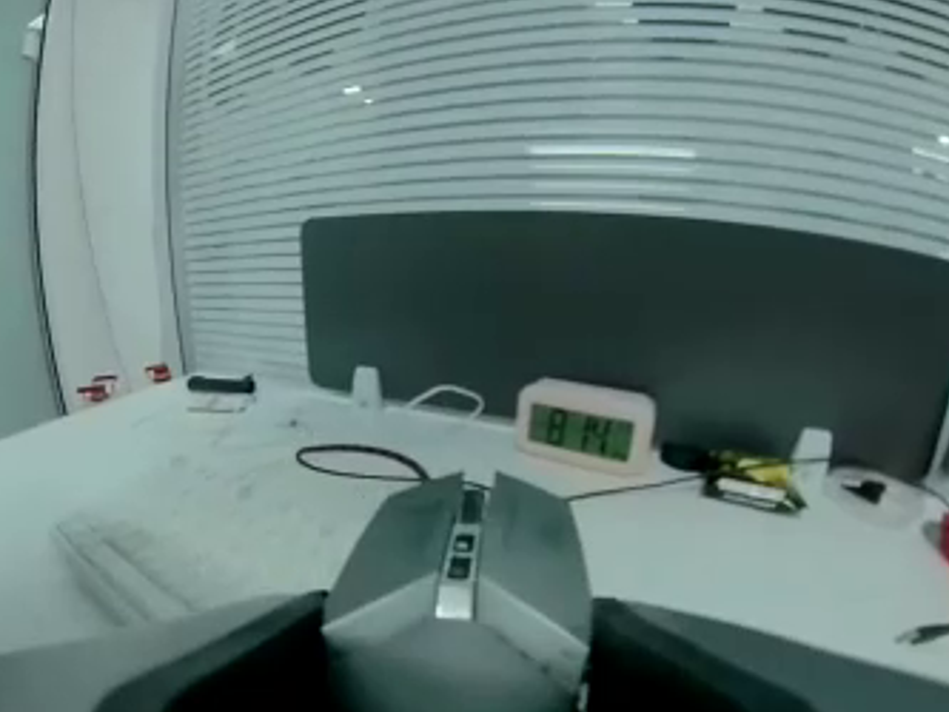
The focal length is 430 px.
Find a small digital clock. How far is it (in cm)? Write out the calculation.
Location: (591, 428)
Opposite edges: (517, 413), (651, 437)
Span in the image = sqrt((651 - 517)^2 + (437 - 413)^2) = 136 px
Physical span: about 13.6 cm
Depth = focal length * physical span / span in the image = 430 * 13.6 / 136 = 43.0 cm
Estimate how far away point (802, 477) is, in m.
0.370
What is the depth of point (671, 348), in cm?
41.2
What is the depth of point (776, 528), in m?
0.310
